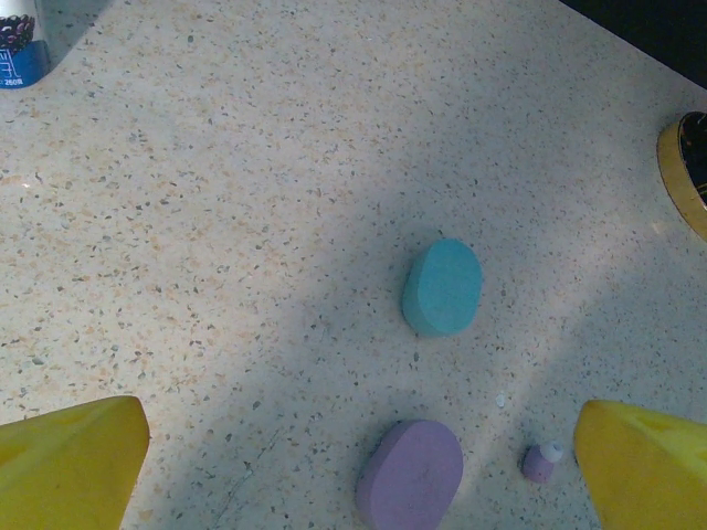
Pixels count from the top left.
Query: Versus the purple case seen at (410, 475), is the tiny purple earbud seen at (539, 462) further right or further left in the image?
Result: Right
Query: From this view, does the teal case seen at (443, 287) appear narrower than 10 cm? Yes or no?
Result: Yes
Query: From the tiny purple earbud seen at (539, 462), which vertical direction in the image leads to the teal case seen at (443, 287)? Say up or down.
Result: Up
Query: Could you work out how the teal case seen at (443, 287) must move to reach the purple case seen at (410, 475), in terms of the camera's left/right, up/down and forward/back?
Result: Left 2.4 cm / down 8.6 cm / back 4.2 cm
